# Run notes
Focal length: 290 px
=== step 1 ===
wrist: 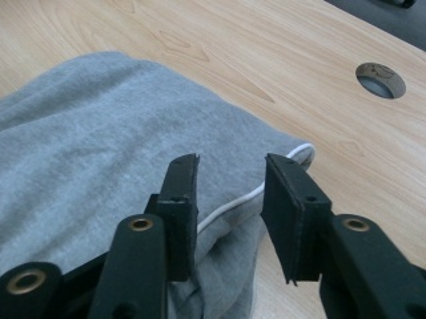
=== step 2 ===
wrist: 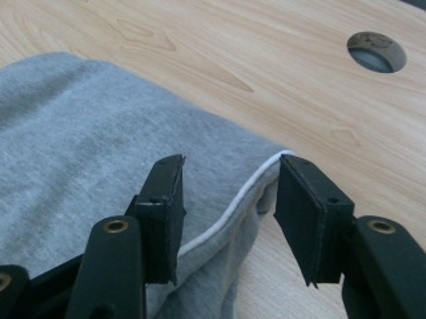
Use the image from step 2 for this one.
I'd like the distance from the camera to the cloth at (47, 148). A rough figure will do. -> Approximately 133mm
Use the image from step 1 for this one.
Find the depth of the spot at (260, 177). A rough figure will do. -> Approximately 126mm
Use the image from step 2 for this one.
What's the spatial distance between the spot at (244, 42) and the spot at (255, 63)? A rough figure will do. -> Approximately 23mm
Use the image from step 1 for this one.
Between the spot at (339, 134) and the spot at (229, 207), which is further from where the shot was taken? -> The spot at (339, 134)
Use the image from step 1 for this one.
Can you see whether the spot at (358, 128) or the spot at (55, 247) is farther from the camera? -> The spot at (358, 128)
